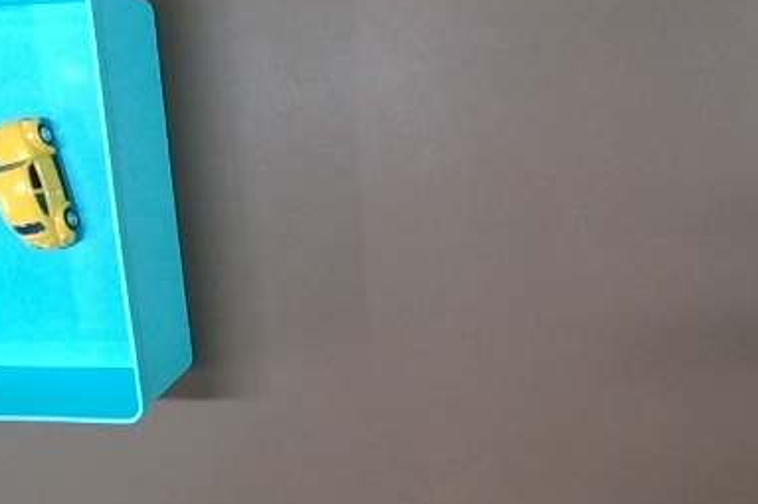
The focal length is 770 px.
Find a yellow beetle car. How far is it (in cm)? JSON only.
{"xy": [26, 178], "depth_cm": 59.3}
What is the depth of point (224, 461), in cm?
67.3
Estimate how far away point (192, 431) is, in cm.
67.0
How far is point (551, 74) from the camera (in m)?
0.574
